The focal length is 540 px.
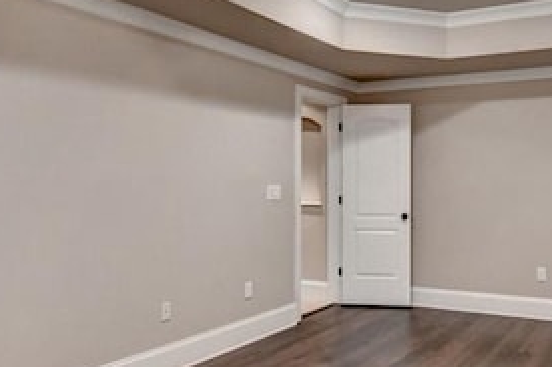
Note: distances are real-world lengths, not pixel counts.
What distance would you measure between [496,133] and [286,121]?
6.73 ft

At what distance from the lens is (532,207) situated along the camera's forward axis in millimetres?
4762

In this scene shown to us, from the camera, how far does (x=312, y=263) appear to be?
22.4 ft

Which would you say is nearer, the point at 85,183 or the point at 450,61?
the point at 85,183

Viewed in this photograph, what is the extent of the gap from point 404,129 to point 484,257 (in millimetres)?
1566

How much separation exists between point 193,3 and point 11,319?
2.05 m

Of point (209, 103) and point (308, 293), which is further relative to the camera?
point (308, 293)

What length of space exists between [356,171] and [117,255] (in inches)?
108

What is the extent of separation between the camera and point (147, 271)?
3928 mm

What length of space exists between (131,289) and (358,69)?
9.35 feet

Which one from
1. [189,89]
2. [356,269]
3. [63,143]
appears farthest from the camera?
[356,269]

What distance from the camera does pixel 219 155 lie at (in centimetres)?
443

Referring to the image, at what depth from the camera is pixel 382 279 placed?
18.4 ft

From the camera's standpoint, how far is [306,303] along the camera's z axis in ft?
19.4

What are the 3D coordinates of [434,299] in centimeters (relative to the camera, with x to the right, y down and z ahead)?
(165, 122, 539)

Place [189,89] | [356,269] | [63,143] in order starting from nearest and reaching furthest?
1. [63,143]
2. [189,89]
3. [356,269]

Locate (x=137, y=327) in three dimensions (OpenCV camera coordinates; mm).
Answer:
(-836, 944, 3866)

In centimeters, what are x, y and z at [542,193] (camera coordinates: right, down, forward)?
(253, 10, 470)

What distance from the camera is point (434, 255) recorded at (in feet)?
17.8

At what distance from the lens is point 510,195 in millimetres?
4907

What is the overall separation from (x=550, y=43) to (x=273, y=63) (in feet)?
7.76

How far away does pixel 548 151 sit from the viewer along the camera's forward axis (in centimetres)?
466
